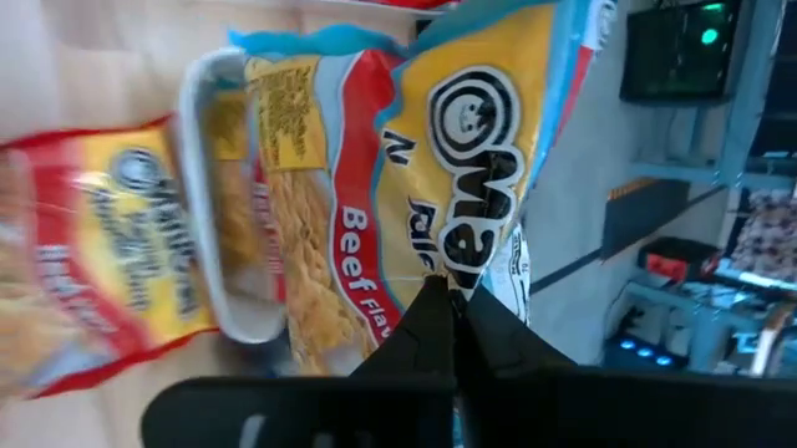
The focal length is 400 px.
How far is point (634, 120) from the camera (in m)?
2.316
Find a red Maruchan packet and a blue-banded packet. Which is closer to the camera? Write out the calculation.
Red Maruchan packet: pixel (103, 296), depth ≈ 19.7 cm
Blue-banded packet: pixel (405, 131), depth ≈ 9.9 cm
Depths: 9.9 < 19.7
Answer: blue-banded packet
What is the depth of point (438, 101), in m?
0.094
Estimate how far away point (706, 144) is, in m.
2.469
